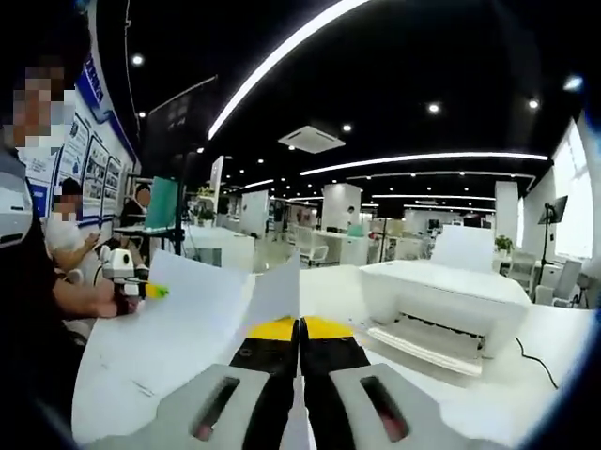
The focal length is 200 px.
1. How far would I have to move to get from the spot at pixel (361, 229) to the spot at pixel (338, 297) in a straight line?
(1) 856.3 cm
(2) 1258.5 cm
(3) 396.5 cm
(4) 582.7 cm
(3)
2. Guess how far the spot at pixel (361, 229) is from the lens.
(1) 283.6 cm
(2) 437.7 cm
(2)
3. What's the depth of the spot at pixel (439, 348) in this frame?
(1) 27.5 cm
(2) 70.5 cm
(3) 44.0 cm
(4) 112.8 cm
(1)
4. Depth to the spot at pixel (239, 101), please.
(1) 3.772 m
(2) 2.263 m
(2)
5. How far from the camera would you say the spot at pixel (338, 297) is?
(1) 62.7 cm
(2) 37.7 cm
(1)
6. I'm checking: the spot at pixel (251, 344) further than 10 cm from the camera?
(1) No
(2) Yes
(1)
